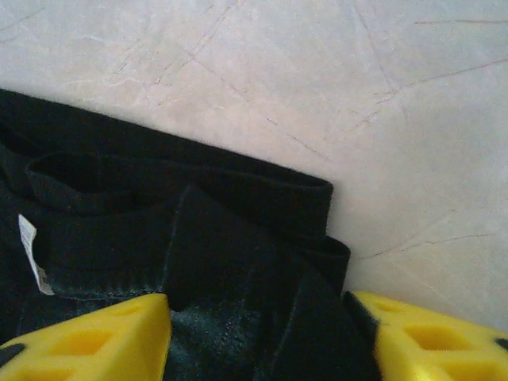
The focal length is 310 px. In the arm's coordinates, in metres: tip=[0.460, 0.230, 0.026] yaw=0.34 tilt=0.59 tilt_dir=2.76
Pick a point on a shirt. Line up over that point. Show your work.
Shirt: at (159, 206)
Where the gripper would land: (268, 296)
Offset right in the picture ≈ -0.047 m
Offset up in the picture ≈ 0.027 m
Picture right, in the arm's axes = (cos(yaw), sin(yaw)) = (cos(0.34), sin(0.34)) = (0.943, 0.333)
Picture up, in the arm's axes = (-sin(yaw), cos(yaw)) = (-0.333, 0.943)
Move = offset right · picture right + offset up · picture up = -0.047 · (0.943, 0.333) + 0.027 · (-0.333, 0.943) = (-0.053, 0.010) m
Target = tip + move = (0.460, 0.230) + (-0.053, 0.010) = (0.407, 0.240) m
Distance to move = √((-0.053)² + 0.010²) = 0.054 m
Lined up before moving (within 0.02 m)? 0.054 ≥ 0.02, so no
